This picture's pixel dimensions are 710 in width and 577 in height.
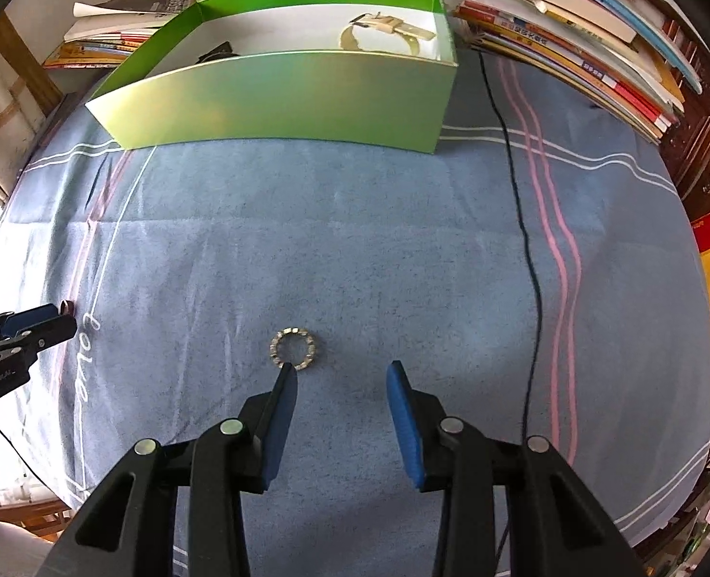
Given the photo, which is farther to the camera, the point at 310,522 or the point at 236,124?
the point at 236,124

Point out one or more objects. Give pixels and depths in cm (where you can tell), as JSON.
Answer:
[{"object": "open green box", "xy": [289, 97], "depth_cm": 14.8}, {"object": "pale watch", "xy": [386, 27]}]

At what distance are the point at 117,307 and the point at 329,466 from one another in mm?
169

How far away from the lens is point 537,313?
147 millimetres

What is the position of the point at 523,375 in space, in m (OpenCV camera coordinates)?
(0.092, 0.047, 0.138)

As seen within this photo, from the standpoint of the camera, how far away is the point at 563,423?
0.419 feet

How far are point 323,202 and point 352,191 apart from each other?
18 millimetres

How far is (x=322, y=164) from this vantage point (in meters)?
0.180

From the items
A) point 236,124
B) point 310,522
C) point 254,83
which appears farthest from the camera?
point 236,124

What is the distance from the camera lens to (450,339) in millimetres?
146

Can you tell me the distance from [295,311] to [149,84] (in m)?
0.185

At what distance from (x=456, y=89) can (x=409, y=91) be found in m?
0.110

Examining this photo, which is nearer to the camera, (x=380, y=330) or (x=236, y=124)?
(x=380, y=330)

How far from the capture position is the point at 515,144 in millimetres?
185

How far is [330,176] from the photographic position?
0.177 meters

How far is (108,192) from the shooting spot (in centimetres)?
18.5

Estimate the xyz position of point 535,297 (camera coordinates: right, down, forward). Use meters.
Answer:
(0.105, 0.005, 0.150)

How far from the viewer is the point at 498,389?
0.447 ft
